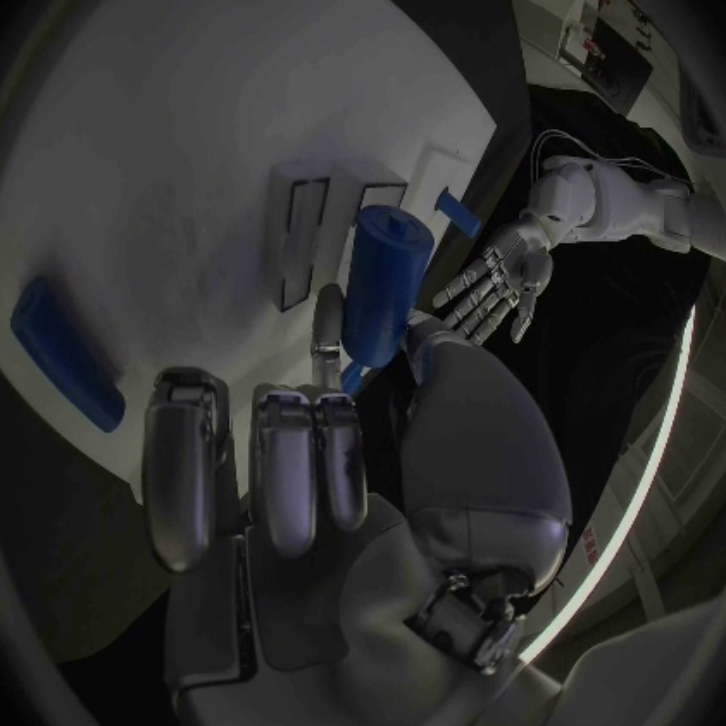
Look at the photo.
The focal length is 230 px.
The point at column 409, row 166 vs the point at column 276, row 162, which is nearer the lens? Answer: the point at column 276, row 162
The point at column 375, row 100 vs the point at column 419, row 116, which is nearer the lens? Answer: the point at column 375, row 100
The point at column 437, row 178 vs the point at column 249, row 371, which is nearer the lens? Answer: the point at column 249, row 371
Depth reading at the point at column 245, row 333? (Unit: centimeters) Answer: 11.3 centimeters
